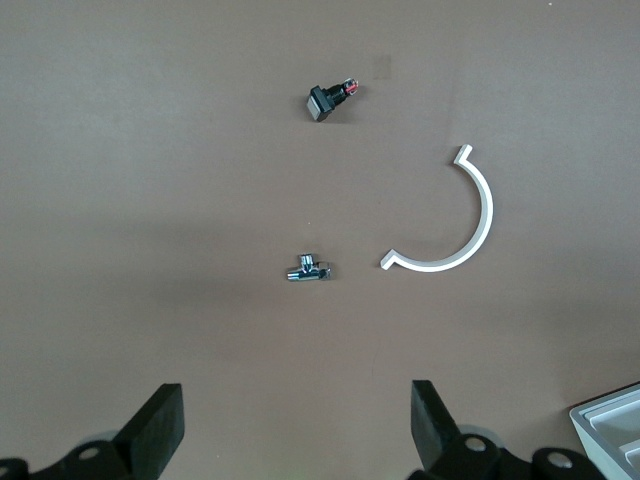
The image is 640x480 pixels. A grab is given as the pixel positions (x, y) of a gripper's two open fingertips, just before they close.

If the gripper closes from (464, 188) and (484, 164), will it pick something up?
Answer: Yes

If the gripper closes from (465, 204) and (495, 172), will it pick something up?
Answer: Yes

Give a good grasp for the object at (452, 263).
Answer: [[463, 235], [482, 247]]

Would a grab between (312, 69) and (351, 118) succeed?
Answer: Yes

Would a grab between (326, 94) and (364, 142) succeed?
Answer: No

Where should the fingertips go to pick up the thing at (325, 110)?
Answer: [[322, 73], [340, 125]]

